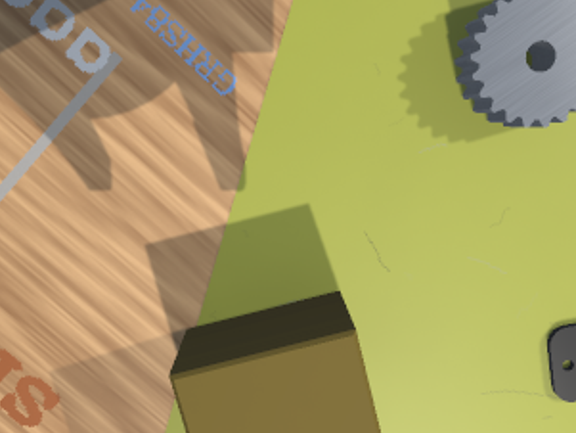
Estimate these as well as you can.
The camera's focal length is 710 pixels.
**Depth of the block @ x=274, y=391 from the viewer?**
19.7 cm.

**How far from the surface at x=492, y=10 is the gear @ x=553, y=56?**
2.3 cm.

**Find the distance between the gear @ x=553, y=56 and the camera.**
21.6 cm.

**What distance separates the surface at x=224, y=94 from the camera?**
23.3 cm.

